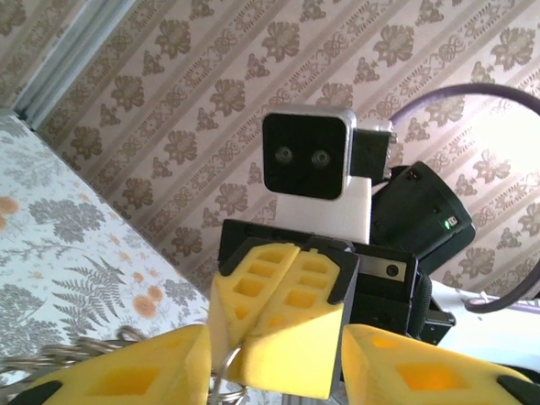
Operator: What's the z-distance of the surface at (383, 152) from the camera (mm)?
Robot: ~167 mm
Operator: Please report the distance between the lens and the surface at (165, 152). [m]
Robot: ~0.704 m
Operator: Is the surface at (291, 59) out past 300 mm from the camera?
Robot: yes
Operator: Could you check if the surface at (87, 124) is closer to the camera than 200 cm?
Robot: yes
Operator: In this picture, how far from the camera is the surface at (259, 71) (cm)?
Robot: ~64.6 cm
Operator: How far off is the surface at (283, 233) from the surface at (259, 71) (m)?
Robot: ~0.529 m
